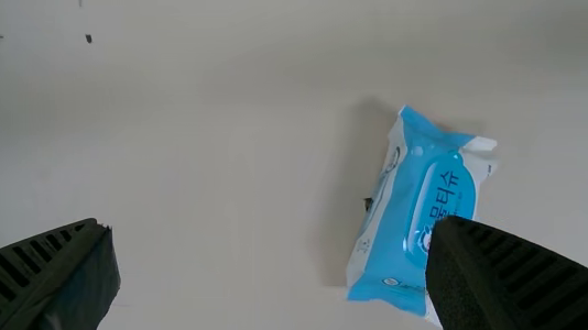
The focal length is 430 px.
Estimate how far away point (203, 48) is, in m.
0.332
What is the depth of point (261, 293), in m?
0.317
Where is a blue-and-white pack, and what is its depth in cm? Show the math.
Position in the image: (435, 171)
Edge pixels: (387, 301), (448, 132)
Span in the image = √((448 - 387)² + (301 - 132)²) = 180 px
Physical span ≈ 13.4 cm
Depth = focal length · physical span / span in the image = 430 · 13.4 / 180 = 32.0 cm
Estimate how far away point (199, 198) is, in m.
0.317
